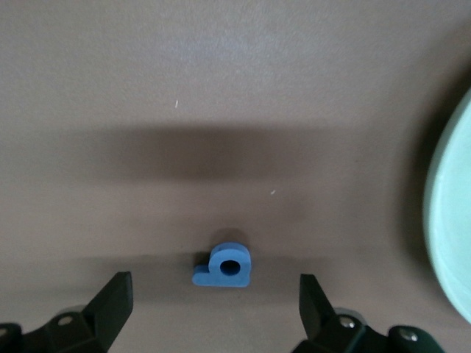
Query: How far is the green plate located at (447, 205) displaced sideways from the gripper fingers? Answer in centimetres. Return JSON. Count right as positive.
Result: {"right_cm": 12.5}
